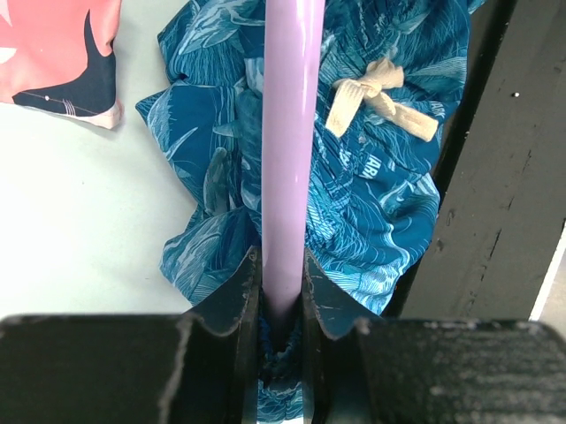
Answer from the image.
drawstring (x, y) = (376, 93)
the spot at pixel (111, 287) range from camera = 28.4 cm
